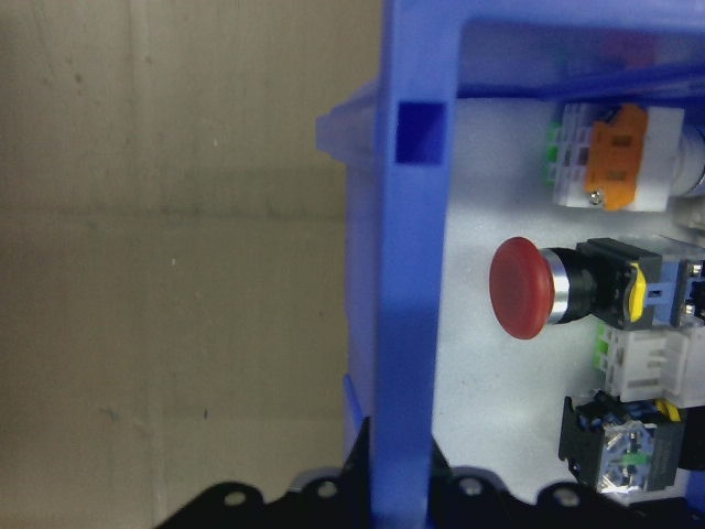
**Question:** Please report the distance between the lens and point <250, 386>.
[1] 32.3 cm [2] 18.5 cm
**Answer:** 1

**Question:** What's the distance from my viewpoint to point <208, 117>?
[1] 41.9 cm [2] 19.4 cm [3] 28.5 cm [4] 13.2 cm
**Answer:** 3

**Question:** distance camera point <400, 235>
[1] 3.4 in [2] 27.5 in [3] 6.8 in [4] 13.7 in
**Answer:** 1

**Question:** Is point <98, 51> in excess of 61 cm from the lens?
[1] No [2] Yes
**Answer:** 1

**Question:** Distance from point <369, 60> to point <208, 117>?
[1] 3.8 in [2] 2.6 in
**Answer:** 1

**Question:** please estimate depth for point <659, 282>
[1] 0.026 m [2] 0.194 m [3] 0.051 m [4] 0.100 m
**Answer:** 2

